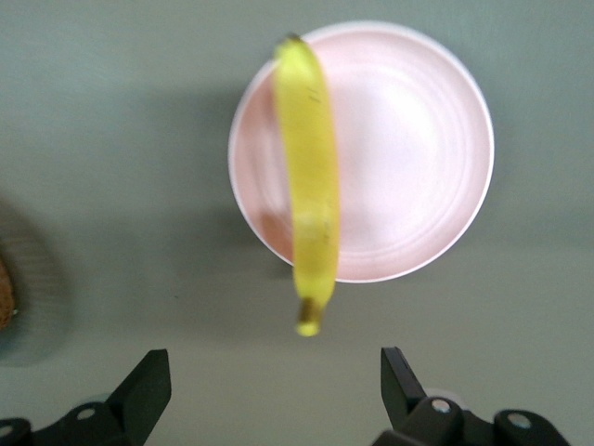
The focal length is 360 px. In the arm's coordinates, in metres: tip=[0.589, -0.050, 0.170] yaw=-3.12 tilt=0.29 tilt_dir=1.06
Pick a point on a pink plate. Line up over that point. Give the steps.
Pink plate: at (413, 121)
Spot straight below the gripper: (307, 242)
Error right in the image ≈ 0.078 m
Error up in the image ≈ 0.090 m
Image right, in the arm's axes = (cos(yaw), sin(yaw)) = (cos(-3.12), sin(-3.12)) = (-1.000, -0.022)
Image up, in the arm's axes = (-sin(yaw), cos(yaw)) = (0.022, -1.000)
Move = error right × image right + error up × image up = 0.078 × (-1.000, -0.022) + 0.090 × (0.022, -1.000) = (-0.076, -0.092) m
Target = tip + move = (0.589, -0.050) + (-0.076, -0.092) = (0.513, -0.142) m
Length of the move = √((-0.076)² + (-0.092)²) = 0.119 m
Lined up before moving (within 0.02 m)? 0.119 ≥ 0.02, so no
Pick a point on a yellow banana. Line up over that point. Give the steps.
Yellow banana: at (302, 99)
Spot straight below the gripper: (307, 242)
Error right in the image ≈ -0.005 m
Error up in the image ≈ 0.106 m
Image right, in the arm's axes = (cos(yaw), sin(yaw)) = (cos(-3.12), sin(-3.12)) = (-1.000, -0.022)
Image up, in the arm's axes = (-sin(yaw), cos(yaw)) = (0.022, -1.000)
Move = error right × image right + error up × image up = -0.005 × (-1.000, -0.022) + 0.106 × (0.022, -1.000) = (0.007, -0.106) m
Target = tip + move = (0.589, -0.050) + (0.007, -0.106) = (0.596, -0.156) m
Length of the move = √(0.007² + (-0.106)²) = 0.106 m
Lined up before moving (within 0.02 m)? 0.106 ≥ 0.02, so no
